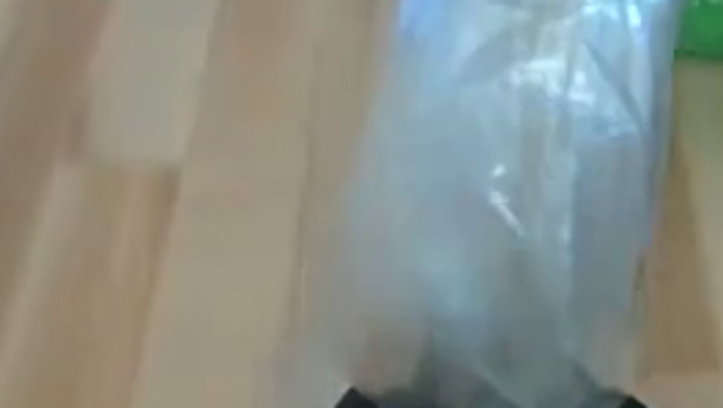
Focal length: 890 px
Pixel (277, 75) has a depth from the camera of 34 cm.
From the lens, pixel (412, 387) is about 8 cm away.
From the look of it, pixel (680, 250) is 29 cm from the camera.
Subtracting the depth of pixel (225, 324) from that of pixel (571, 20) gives -20 cm.
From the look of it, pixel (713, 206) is 30 cm from the camera.
